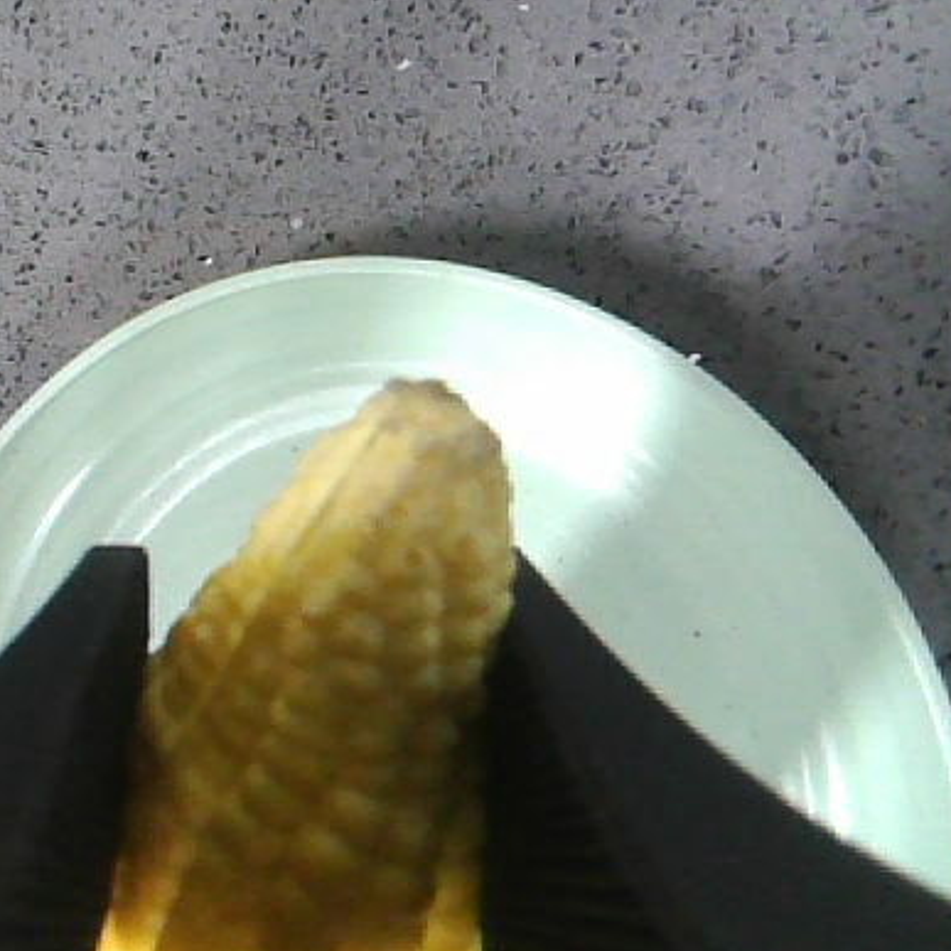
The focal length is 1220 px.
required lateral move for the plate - right
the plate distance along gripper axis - 8 centimeters
